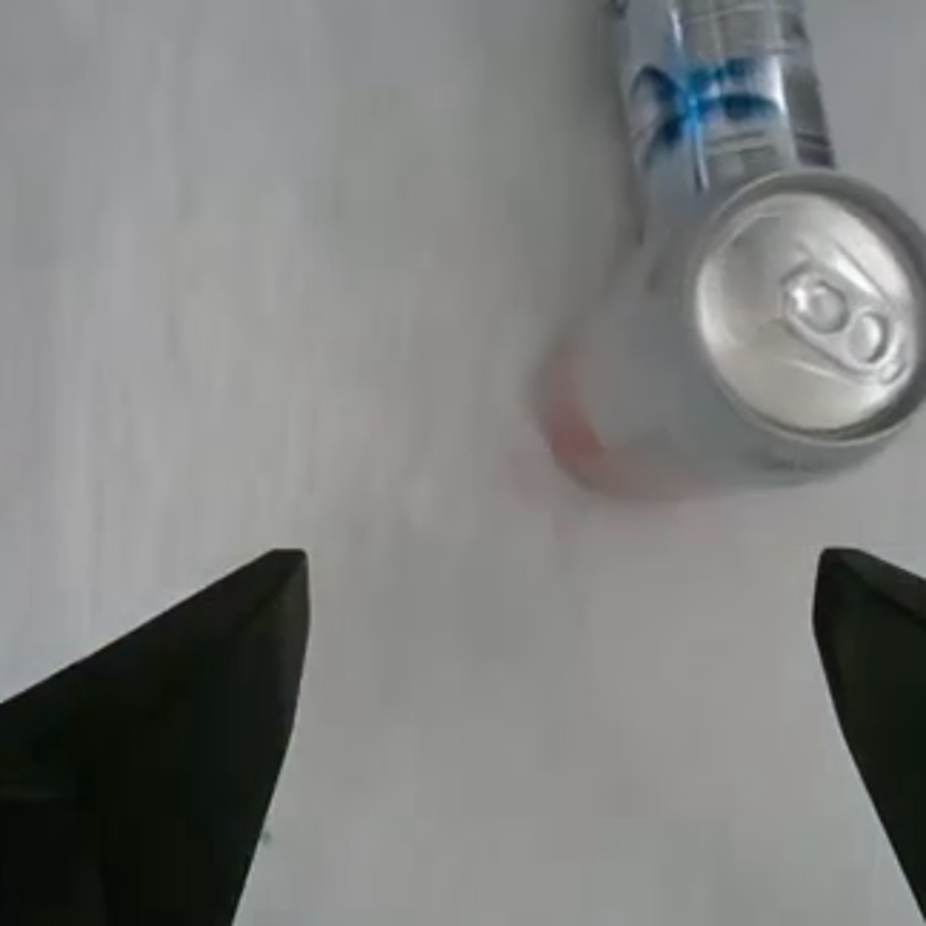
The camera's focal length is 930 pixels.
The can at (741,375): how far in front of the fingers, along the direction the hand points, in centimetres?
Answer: 6.9 centimetres.
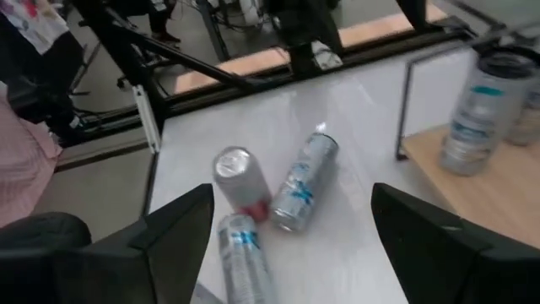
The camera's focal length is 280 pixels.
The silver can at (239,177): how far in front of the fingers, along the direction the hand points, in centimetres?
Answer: 22.8 centimetres.
